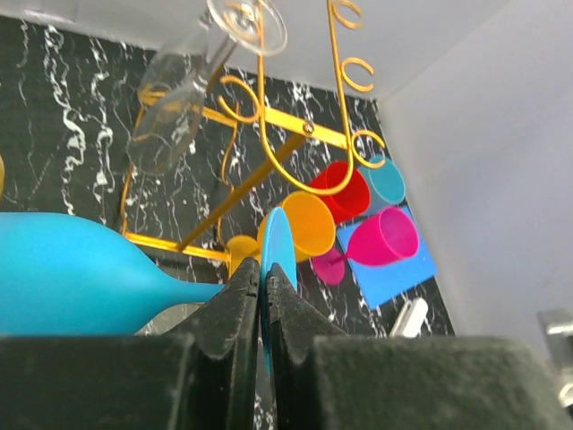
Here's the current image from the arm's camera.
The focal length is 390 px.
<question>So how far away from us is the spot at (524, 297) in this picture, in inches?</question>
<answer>30.7 inches.</answer>
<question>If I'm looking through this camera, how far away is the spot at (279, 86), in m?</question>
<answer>0.823 metres.</answer>
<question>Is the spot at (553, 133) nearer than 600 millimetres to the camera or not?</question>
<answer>No.</answer>
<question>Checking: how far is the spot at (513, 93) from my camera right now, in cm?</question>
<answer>79.8 centimetres.</answer>
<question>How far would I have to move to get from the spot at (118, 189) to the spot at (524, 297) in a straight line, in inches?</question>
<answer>30.5 inches.</answer>
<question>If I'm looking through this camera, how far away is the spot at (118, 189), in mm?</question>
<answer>529 millimetres.</answer>
